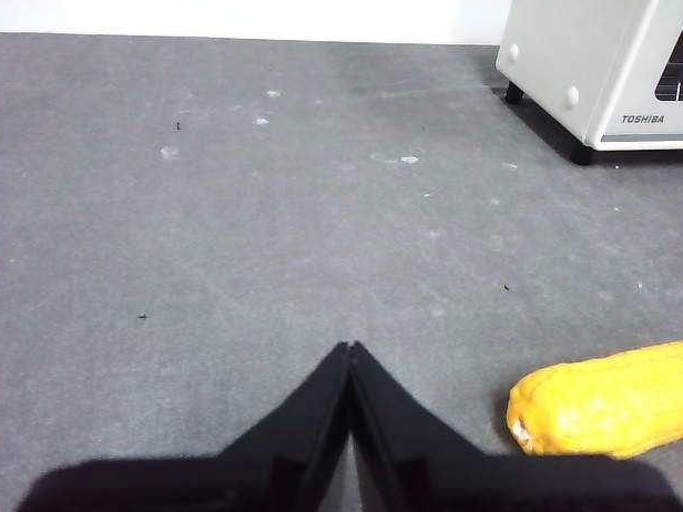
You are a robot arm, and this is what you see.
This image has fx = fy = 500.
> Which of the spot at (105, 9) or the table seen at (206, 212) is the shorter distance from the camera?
The table seen at (206, 212).
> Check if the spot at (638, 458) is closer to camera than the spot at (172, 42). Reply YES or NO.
YES.
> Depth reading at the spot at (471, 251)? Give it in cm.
35.0 cm.
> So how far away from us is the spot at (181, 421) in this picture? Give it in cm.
23.1 cm.
